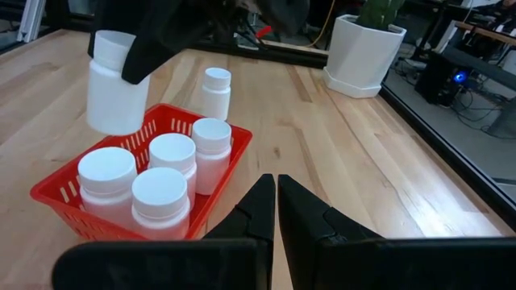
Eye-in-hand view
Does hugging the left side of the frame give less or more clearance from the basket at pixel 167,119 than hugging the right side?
Less

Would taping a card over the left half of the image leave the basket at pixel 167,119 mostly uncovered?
No

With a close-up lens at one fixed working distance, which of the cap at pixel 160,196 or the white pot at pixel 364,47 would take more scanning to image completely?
The white pot

